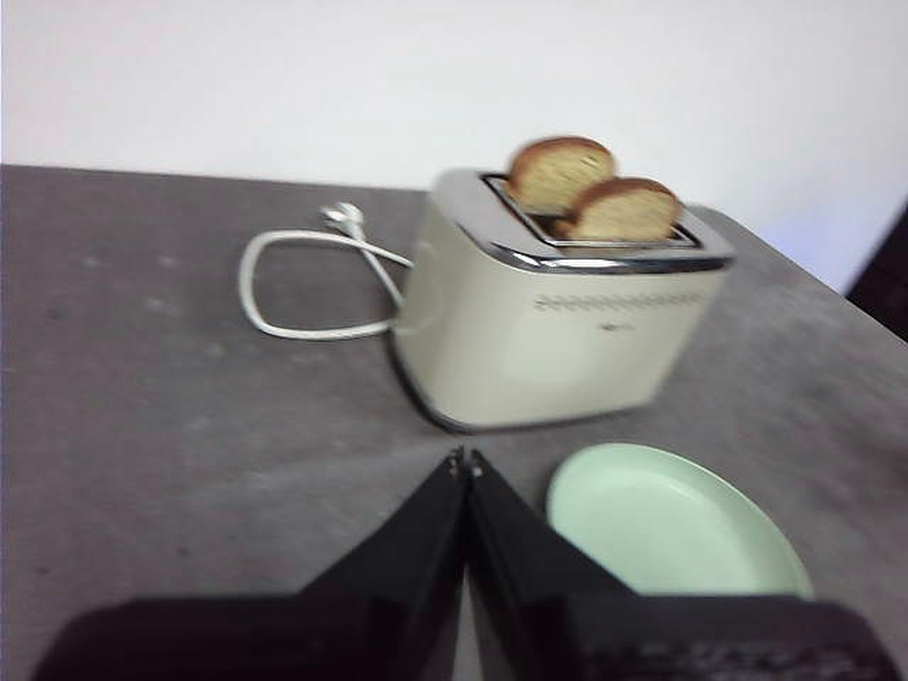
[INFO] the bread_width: 1.9 in.
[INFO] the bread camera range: 18.4 in.
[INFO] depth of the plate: 20.0 in.
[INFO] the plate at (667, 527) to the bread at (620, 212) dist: 9.8 in.
